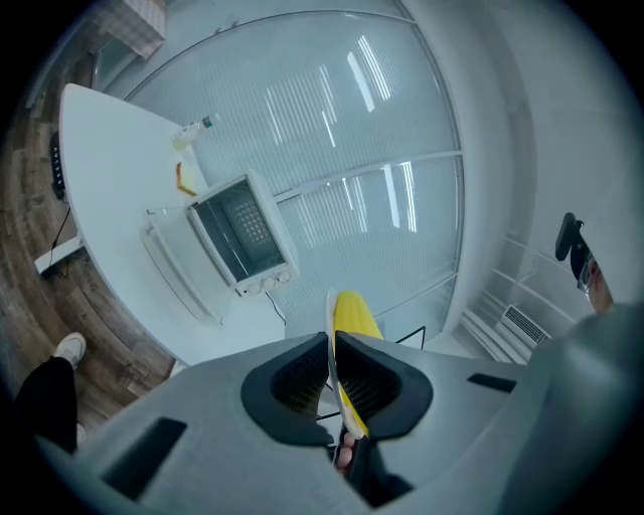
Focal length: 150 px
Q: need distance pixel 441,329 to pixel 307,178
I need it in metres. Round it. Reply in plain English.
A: Pixel 441,329 and pixel 307,178 sit about 2.35 metres from each other.
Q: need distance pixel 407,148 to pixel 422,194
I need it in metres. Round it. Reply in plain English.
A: Pixel 407,148 and pixel 422,194 sit about 0.30 metres from each other.
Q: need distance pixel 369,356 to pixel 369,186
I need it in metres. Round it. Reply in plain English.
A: Pixel 369,356 and pixel 369,186 sit about 0.86 metres from each other.
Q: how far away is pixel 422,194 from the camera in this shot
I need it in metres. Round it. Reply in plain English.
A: Pixel 422,194 is at a depth of 0.84 metres.
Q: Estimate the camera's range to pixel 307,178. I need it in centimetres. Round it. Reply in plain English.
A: Relative to the camera, pixel 307,178 sits at a depth of 69 centimetres.
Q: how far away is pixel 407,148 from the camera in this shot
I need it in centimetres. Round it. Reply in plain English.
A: Pixel 407,148 has a depth from the camera of 70 centimetres.
